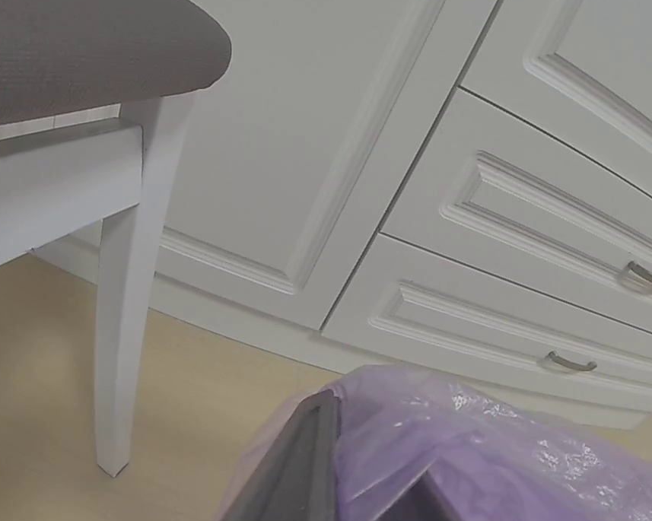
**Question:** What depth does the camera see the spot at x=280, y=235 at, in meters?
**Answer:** Estimated at 0.461 meters.

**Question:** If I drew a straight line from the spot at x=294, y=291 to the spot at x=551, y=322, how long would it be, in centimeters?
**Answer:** Around 37.2 centimeters, point to point.

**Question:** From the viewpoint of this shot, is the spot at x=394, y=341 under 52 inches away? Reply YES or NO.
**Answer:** YES

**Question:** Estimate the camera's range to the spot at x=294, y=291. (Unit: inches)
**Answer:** Depth: 20.1 inches.

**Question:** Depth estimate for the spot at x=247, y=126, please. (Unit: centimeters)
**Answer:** Roughly 38.6 centimeters.

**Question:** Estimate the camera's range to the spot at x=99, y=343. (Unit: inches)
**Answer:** Roughly 10.1 inches from the viewpoint.

